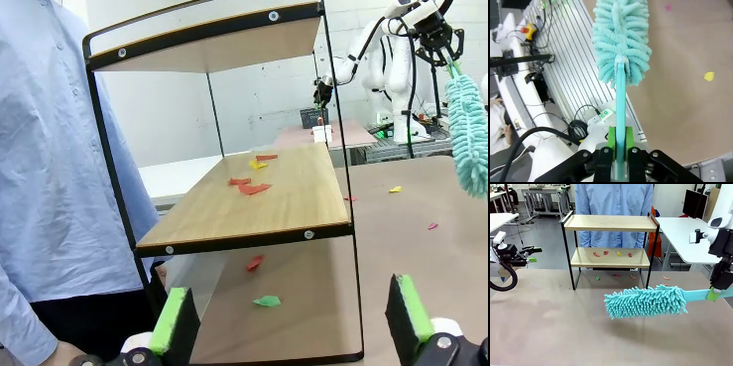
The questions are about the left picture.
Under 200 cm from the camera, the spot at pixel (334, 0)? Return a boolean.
false
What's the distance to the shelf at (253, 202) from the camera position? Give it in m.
0.387 m
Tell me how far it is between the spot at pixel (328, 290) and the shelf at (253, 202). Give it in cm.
18.9 cm
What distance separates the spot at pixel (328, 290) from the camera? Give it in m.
0.475 m
